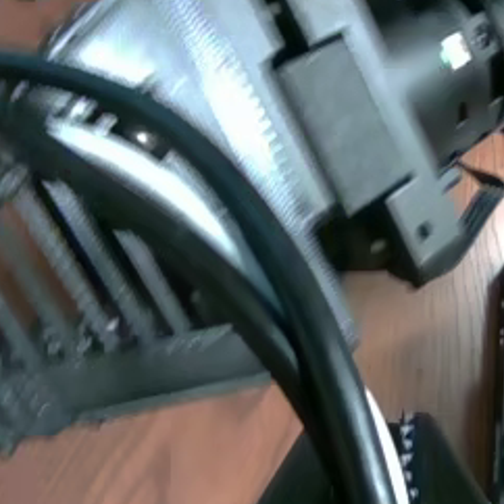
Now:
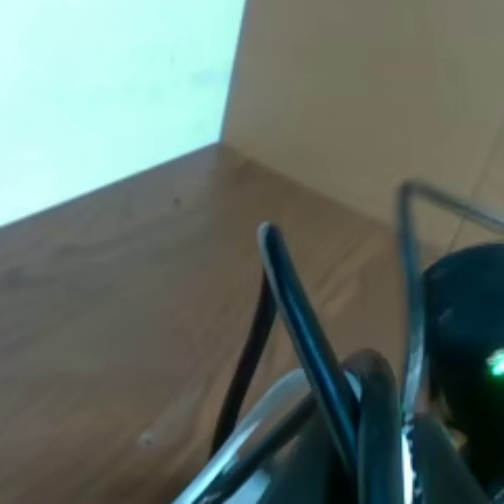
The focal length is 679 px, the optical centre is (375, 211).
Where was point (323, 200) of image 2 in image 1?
out of view
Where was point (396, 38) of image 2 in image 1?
out of view
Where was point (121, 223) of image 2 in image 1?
out of view
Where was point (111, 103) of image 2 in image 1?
out of view
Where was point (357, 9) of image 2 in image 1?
out of view
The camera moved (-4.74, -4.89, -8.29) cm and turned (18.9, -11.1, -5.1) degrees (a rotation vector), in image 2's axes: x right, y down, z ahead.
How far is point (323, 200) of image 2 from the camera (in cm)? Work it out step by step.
In image 1: out of view, so can't triangulate
Depth ≈ 103.4 cm
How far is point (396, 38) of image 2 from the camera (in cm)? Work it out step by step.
In image 1: out of view, so can't triangulate
Depth ≈ 91.9 cm
